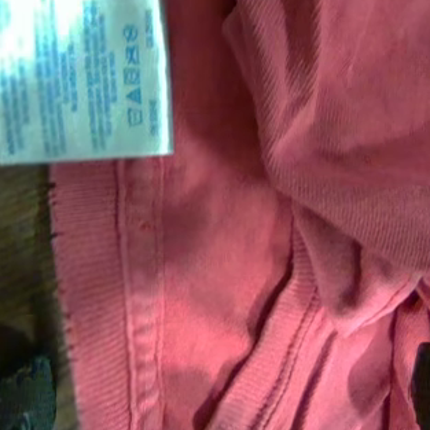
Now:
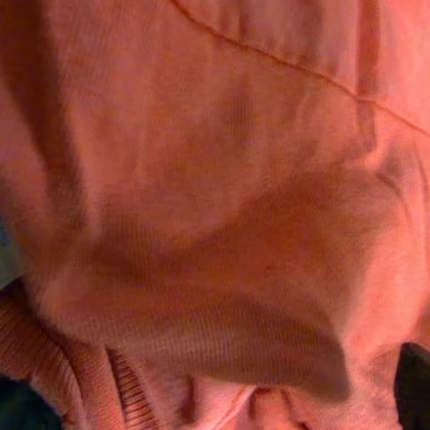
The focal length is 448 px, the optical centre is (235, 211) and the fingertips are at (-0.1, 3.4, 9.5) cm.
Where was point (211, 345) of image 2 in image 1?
[396, 221]
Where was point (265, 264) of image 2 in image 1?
out of view
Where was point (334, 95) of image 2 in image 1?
out of view
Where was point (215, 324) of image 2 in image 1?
[401, 205]
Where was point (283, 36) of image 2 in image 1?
out of view
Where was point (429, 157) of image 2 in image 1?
out of view
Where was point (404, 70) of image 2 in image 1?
out of view
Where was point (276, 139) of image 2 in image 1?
out of view
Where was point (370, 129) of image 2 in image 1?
out of view
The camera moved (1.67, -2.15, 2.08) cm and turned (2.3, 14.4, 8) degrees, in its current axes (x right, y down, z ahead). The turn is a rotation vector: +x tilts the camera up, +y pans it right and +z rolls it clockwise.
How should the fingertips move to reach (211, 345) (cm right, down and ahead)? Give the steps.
In image 1: (396, 221)
Lens distortion: small
Without the rotation = (396, 221) rotated by (-2.3, -14.4, -8) degrees = (279, 224)
Shift in y = 224 - 345 = -121 px
Pixels from centre = 224 - 211 = 13 px
Depth = (focal length * move down - pixels from centre * move ahead) / shift = (448 * (-2.15) - 13 * 2.08) / (-121) = (-963.2 - 27.04) / (-121) = -990.24 / (-121) = 8.2 cm
Right of the camera = (x - centre x) * depth / focal length = (211 - 235) * 8.2 / 448 = -0.4 cm
Down from the camera = (y - centre y) * depth / focal length = (345 - 211) * 8.2 / 448 = 2.5 cm
From the fingertips = (right, down, depth) - fingertips = (-0.4, 2.5, 8.2) - (-0.1, 3.4, 9.5) = (-0.3, -0.9, -1.3) cm
Between the fingers? maybe
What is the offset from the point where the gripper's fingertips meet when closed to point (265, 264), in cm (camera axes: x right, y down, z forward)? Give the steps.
In image 1: out of view, so can't triangulate
Depth by eye: about 9.7 cm
Right of the camera = (x - centre x) * depth / focal length = (265 - 235) * 9.7 / 448 = 0.6 cm
Down from the camera = (y - centre y) * depth / focal length = (264 - 211) * 9.7 / 448 = 1.1 cm
From the fingertips = (right, down, depth) - fingertips = (0.6, 1.1, 9.7) - (-0.1, 3.4, 9.5) = (0.7, -2.3, 0.2) cm
Between the fingers? no
